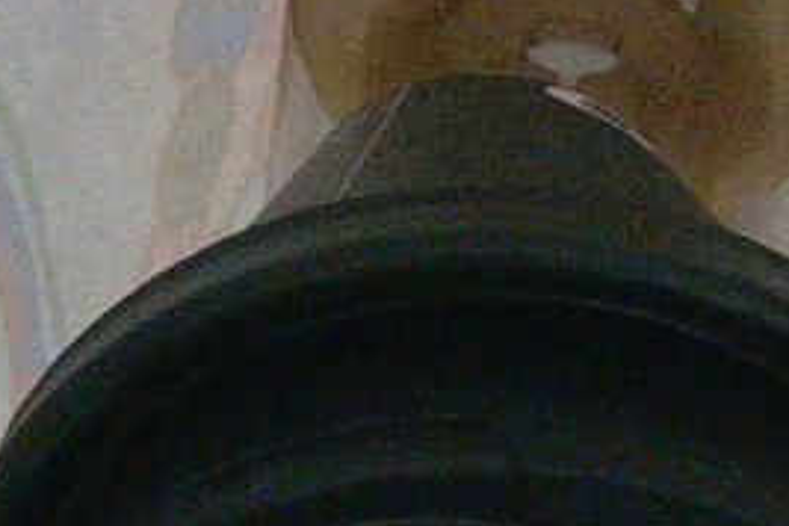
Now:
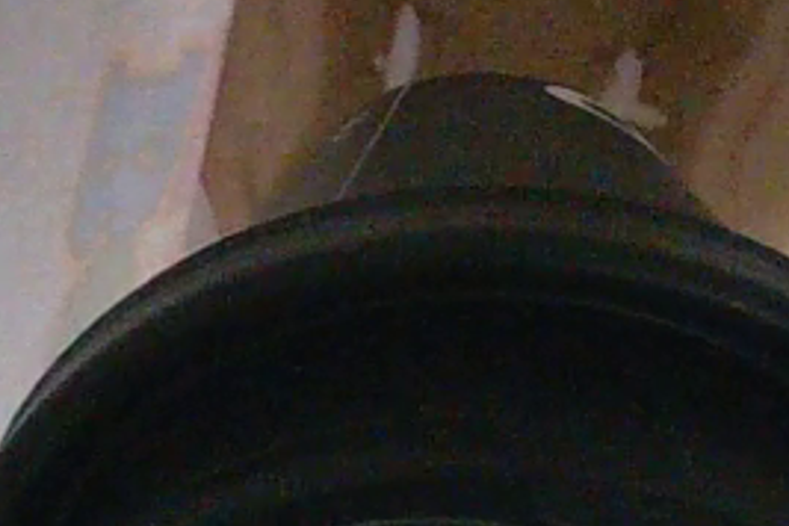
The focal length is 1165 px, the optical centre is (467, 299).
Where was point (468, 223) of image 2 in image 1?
moved
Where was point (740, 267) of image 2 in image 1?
on the gripper
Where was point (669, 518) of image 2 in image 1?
on the gripper
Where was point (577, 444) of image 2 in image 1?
on the gripper
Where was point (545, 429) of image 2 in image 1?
on the gripper
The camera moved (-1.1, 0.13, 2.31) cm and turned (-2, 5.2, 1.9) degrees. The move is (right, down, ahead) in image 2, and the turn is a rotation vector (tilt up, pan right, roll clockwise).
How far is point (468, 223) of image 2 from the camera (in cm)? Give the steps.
Same point in image 1: it moved, so can't triangulate
Depth ≈ 7.4 cm
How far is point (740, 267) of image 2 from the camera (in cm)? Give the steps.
Same point in image 1: it moves with the camera, so can't triangulate
Depth ≈ 7.7 cm
